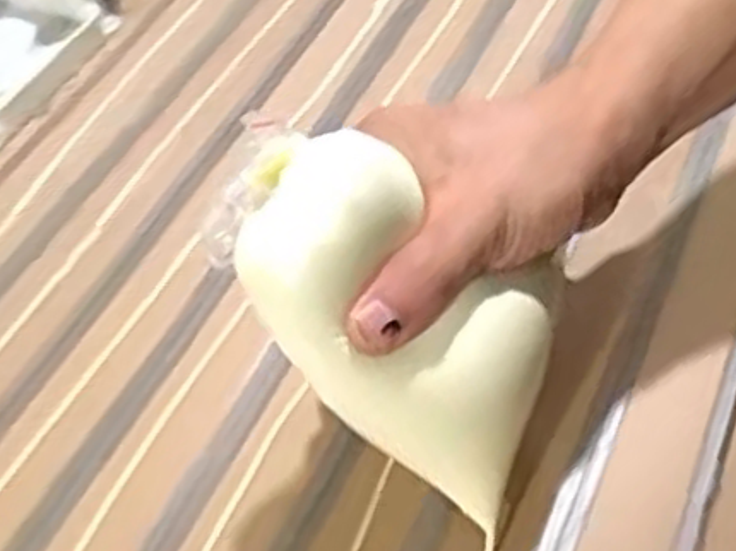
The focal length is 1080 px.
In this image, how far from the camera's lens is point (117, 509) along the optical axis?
432 millimetres

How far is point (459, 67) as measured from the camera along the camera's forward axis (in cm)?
55.2

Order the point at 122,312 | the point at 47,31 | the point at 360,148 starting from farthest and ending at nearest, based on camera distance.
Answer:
the point at 47,31, the point at 122,312, the point at 360,148

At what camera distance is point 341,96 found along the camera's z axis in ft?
1.796

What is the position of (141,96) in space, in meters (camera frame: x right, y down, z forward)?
(-0.114, -0.092, 0.567)

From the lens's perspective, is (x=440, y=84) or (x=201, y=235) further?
(x=440, y=84)

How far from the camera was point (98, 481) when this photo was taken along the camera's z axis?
0.441 meters

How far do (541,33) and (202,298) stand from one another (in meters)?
0.227

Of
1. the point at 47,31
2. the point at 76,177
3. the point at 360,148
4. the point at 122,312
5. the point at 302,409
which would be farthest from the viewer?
the point at 47,31

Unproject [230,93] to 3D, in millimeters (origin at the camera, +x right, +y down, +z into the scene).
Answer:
(-69, -93, 556)

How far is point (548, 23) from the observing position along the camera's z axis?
1.845 ft

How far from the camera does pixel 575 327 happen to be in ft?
1.418

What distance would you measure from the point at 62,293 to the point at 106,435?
78 millimetres

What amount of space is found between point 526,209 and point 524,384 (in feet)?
0.194

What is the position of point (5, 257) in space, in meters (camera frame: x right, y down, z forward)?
(-0.160, -0.010, 0.516)

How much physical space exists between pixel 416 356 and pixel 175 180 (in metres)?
0.220

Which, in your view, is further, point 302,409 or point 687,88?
point 302,409

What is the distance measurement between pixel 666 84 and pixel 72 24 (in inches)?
14.97

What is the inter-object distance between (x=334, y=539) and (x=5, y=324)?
18.2 centimetres

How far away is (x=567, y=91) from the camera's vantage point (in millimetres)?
379

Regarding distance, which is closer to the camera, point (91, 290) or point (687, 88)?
point (687, 88)

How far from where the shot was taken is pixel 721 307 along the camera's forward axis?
438mm

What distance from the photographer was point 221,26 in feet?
1.954
